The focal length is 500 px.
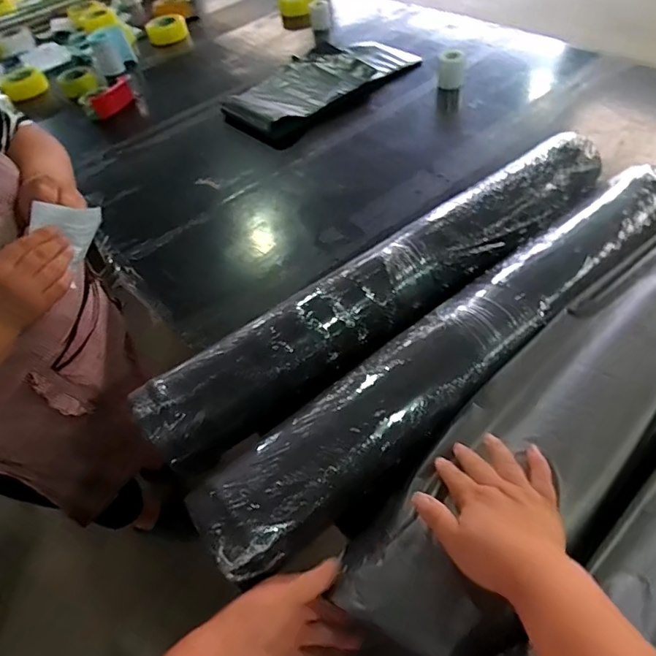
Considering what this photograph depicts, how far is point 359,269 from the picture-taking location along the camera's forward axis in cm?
69.9

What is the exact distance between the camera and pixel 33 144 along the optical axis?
79.4 cm

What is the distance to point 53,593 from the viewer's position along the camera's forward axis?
141.0cm

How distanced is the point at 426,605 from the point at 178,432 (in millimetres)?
335

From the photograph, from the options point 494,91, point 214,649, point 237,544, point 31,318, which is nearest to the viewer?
point 214,649

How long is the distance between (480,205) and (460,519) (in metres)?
0.49

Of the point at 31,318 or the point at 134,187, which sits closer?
the point at 31,318

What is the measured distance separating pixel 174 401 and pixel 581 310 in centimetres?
53.0

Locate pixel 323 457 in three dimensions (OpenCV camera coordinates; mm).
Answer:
(-5, 140, 539)

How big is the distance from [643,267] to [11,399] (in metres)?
0.93

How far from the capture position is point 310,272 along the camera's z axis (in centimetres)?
91.7

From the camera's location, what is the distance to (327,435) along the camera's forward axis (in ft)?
1.81

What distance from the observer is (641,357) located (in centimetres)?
57.3

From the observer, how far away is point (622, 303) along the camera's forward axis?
2.092 ft

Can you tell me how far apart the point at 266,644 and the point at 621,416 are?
0.43 meters

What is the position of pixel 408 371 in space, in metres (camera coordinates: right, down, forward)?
(0.098, 0.053, 0.606)

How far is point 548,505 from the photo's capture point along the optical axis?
0.44m

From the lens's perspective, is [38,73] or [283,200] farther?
[38,73]

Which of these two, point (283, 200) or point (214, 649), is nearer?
point (214, 649)

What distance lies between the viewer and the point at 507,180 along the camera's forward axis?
782 millimetres

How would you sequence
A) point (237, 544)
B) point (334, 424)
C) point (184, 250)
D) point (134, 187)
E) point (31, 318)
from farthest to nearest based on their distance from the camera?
point (134, 187) > point (184, 250) > point (31, 318) > point (334, 424) > point (237, 544)

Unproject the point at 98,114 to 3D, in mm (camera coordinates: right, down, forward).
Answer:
(-628, -586, 1364)

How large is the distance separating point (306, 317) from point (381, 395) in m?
0.16
